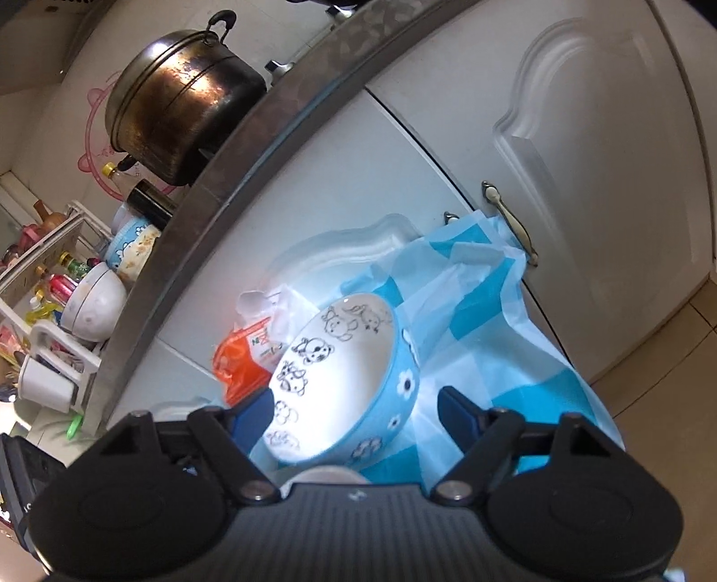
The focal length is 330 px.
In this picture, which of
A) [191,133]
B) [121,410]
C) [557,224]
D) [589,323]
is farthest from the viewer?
[121,410]

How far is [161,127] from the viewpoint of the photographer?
0.348 metres

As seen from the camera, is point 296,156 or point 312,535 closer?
point 312,535

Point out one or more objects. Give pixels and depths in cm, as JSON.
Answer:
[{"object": "large pot", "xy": [179, 108], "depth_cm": 33.9}, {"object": "metal handle", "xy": [511, 220], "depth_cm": 29.9}]

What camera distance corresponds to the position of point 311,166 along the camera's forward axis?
0.903 feet

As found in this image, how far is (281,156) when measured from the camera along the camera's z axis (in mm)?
260

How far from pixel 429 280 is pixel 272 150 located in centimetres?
16.7

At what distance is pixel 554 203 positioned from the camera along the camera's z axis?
305 mm

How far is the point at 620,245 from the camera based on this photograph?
1.127 feet

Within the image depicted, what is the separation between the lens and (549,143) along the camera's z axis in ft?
0.872

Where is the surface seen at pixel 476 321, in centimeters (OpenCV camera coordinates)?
(6.8, 0.5, 18.7)

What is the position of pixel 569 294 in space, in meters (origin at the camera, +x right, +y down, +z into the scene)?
(0.284, -0.024, 0.387)

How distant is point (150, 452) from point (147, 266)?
0.297 metres

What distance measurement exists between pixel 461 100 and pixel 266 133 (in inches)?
6.74

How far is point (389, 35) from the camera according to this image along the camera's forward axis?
0.190 metres

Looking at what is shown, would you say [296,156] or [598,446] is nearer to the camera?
[598,446]

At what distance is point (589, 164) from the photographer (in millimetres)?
278

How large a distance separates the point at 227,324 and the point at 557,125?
1.396 feet
